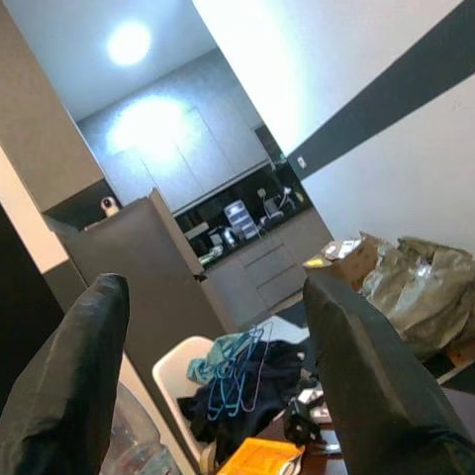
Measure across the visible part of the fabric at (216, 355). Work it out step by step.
Physical span ≈ 20.9 cm
Endpoints: (191, 380), (240, 333)
Apparent span = sqrt((240 - 191)^2 + (380 - 333)^2) = 68 px
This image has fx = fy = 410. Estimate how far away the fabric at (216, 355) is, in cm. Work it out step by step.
Depth = focal length * physical span / apparent span = 410 * 20.9 / 68 = 126.0 cm
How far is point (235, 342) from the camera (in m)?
1.265
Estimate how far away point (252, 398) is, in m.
1.089
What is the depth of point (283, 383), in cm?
109.4
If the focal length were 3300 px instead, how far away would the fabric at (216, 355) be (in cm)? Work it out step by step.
Depth = focal length * physical span / apparent span = 3300 * 20.9 / 68 = 1014.3 cm
